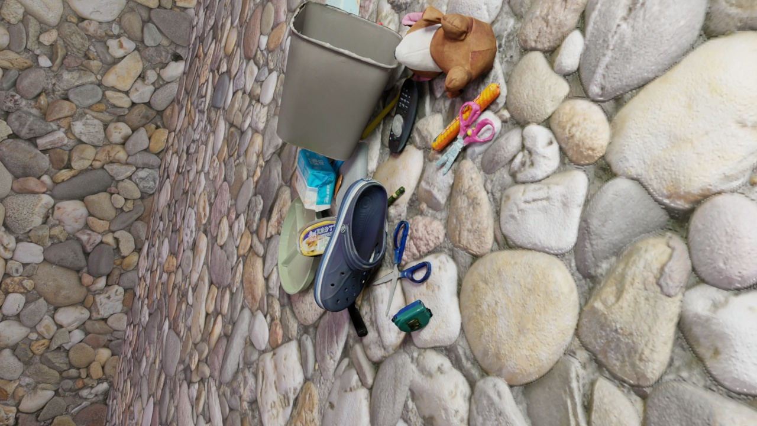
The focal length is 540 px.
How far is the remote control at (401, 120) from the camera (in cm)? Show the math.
Opposite edges: (412, 78), (395, 154)
Physical size parallel to the image plane ≈ 14.0 cm
Size in the image = sqrt((412 - 395)^2 + (154 - 78)^2) = 78 px
Distance from the camera = focal length * physical size / size in the image = 540 * 14.0 / 78 = 96.9 cm
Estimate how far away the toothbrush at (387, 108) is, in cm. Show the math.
Opposite edges: (413, 75), (360, 139)
Physical size parallel to the image plane ≈ 16.2 cm
Size in the image = sqrt((413 - 360)^2 + (139 - 75)^2) = 83 px
Distance from the camera = focal length * physical size / size in the image = 540 * 16.2 / 83 = 105.4 cm
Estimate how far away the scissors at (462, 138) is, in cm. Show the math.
Opposite edges: (435, 166), (491, 120)
Physical size parallel to the image plane ≈ 11.3 cm
Size in the image = sqrt((491 - 435)^2 + (166 - 120)^2) = 72 px
Distance from the camera = focal length * physical size / size in the image = 540 * 11.3 / 72 = 84.8 cm
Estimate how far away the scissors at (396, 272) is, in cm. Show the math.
Opposite edges: (405, 220), (385, 315)
Physical size parallel to the image plane ≈ 16.6 cm
Size in the image = sqrt((405 - 385)^2 + (315 - 220)^2) = 97 px
Distance from the camera = focal length * physical size / size in the image = 540 * 16.6 / 97 = 92.4 cm
